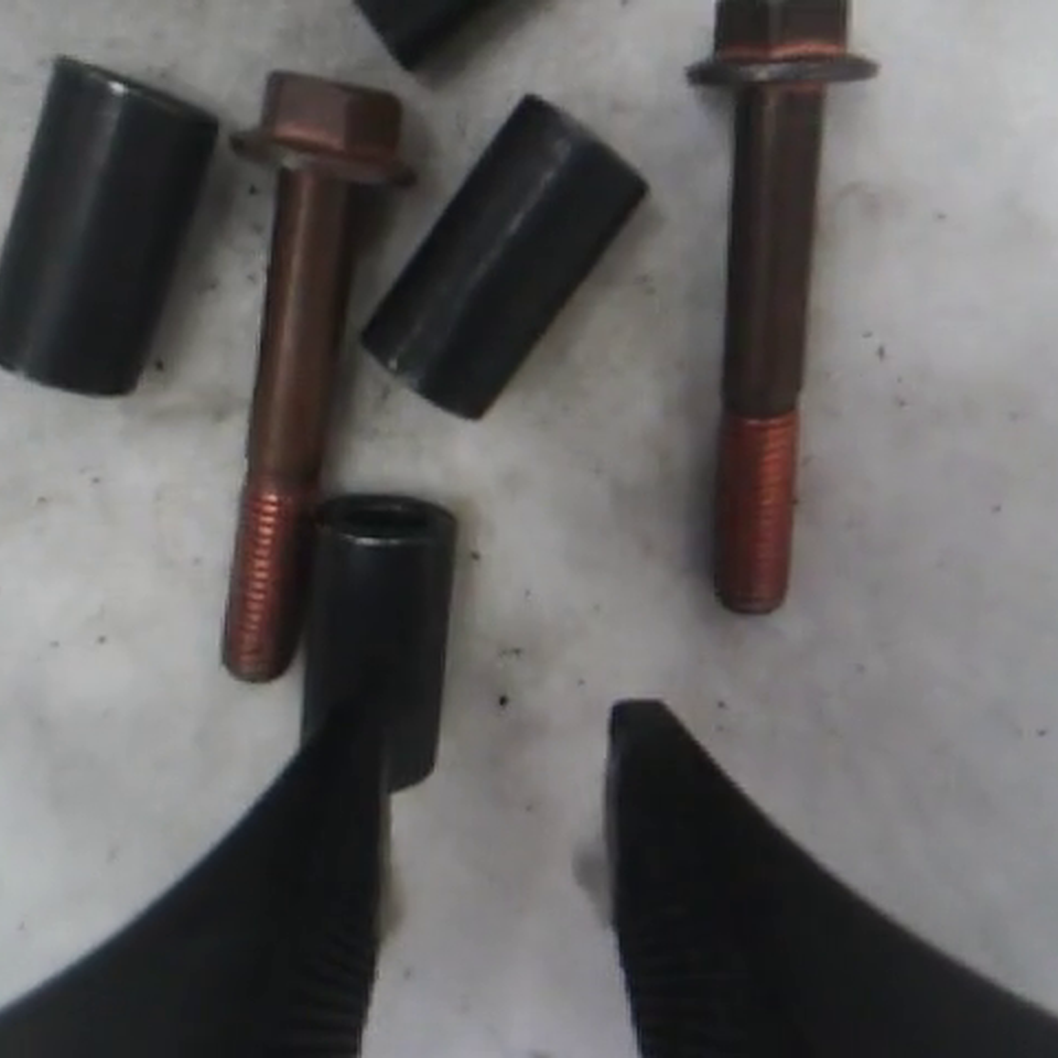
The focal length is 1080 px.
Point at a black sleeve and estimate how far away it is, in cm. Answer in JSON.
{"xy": [380, 631], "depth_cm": 12.8}
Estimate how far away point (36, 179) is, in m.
0.114
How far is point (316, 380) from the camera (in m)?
0.126
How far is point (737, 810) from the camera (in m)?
0.092
